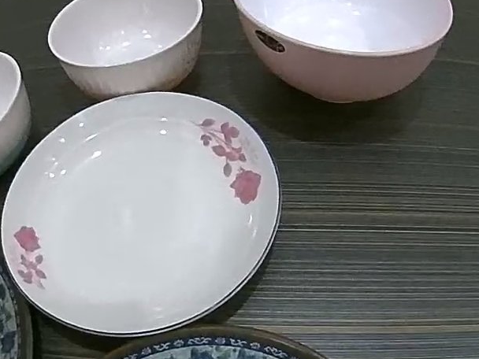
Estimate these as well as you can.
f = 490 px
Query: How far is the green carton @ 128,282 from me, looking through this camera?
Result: There isn't a green carton in this view.
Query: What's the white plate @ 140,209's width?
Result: 166 mm
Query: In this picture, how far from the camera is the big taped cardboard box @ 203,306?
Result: I don't see any big taped cardboard box in this image.
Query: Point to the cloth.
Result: The camera can't see the cloth from here.
